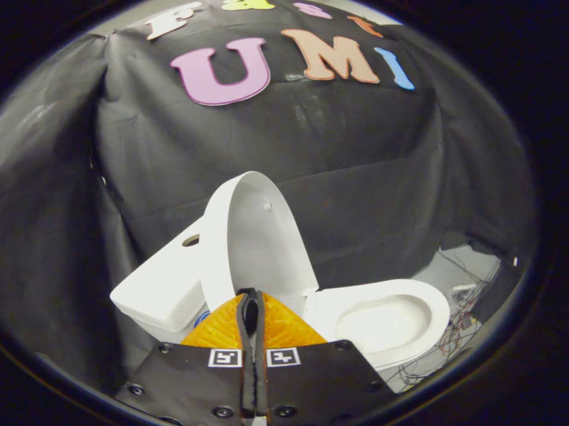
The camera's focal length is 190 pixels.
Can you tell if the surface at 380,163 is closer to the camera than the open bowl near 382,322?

no

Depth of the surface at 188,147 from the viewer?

48.2 cm

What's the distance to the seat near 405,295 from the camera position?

40.5 cm

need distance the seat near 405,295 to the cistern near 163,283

55.0 cm

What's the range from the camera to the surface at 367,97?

53.4 cm

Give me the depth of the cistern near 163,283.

17.3 cm

